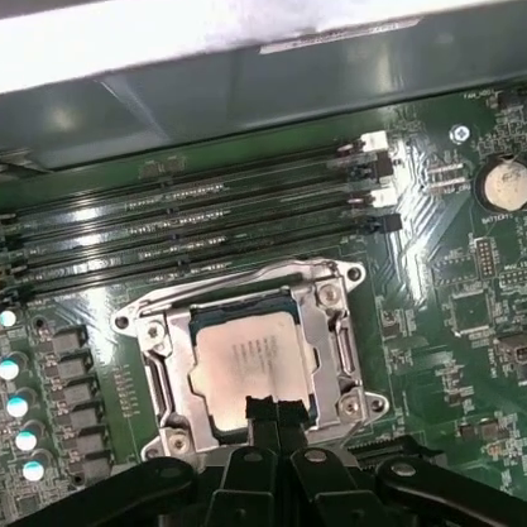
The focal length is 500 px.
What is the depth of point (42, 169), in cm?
19.4
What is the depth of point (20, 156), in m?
0.179
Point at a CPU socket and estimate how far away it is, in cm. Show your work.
Position in the image: (223, 340)
Edge pixels: (147, 379), (354, 343)
Size in the image = √((354 − 147)² + (379 − 343)²) = 210 px
True size ≈ 8.3 cm
Distance from the camera = focal length × true size / size in the image = 500 × 8.3 / 210 = 19.8 cm
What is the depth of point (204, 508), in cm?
10.4
